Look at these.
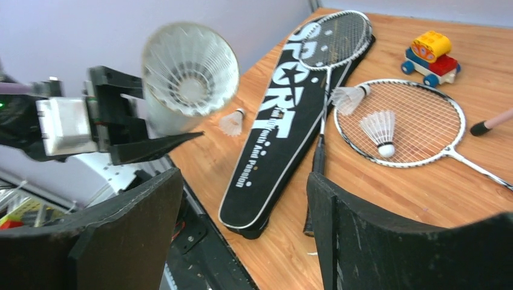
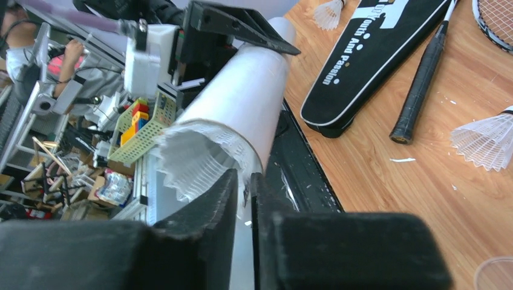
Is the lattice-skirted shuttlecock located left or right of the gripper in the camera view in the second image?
right

